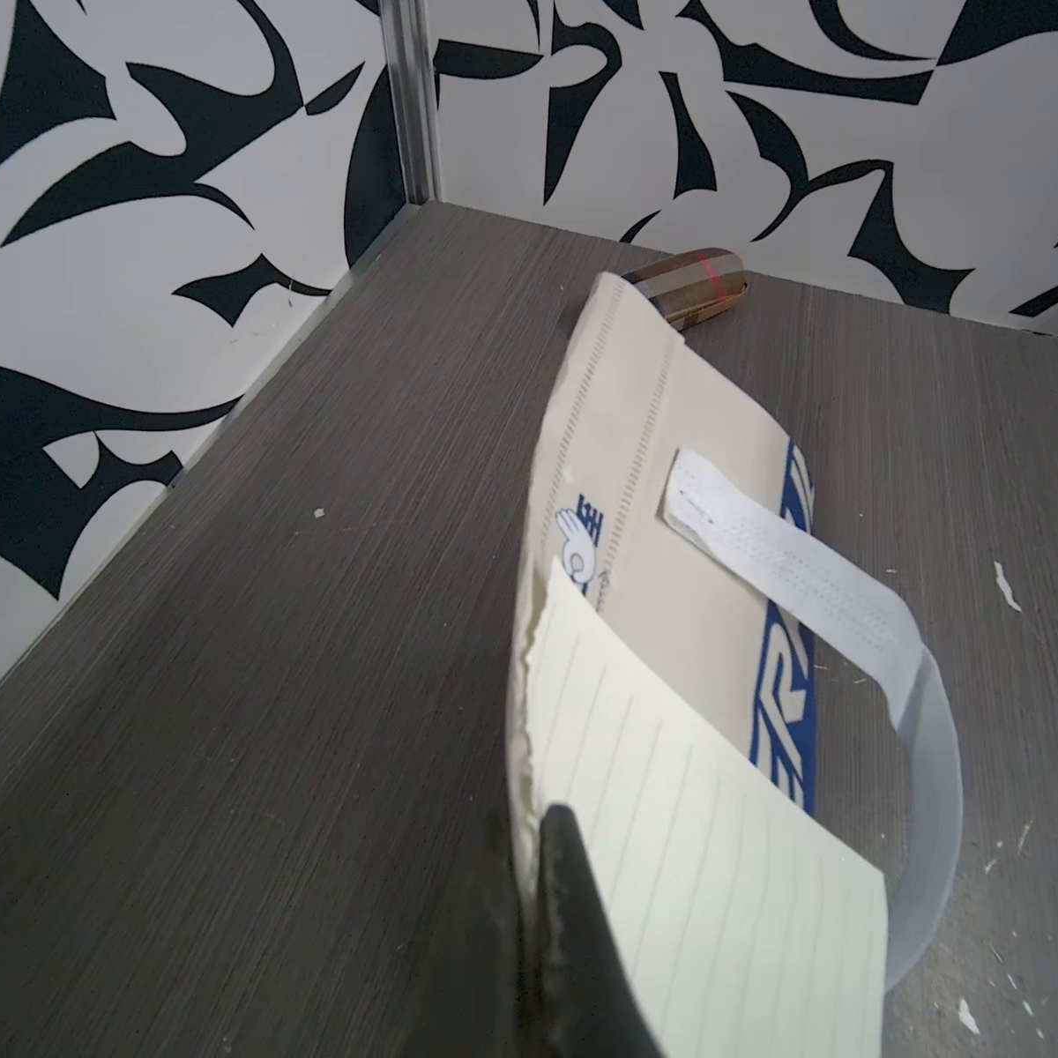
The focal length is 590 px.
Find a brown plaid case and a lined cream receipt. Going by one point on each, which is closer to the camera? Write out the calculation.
Brown plaid case: pixel (694, 288), depth: about 51.7 cm
Lined cream receipt: pixel (708, 879), depth: about 11.9 cm
Depths: 11.9 < 51.7
Answer: lined cream receipt
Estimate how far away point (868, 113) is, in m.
0.52
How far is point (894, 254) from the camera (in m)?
0.59
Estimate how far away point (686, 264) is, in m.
0.53
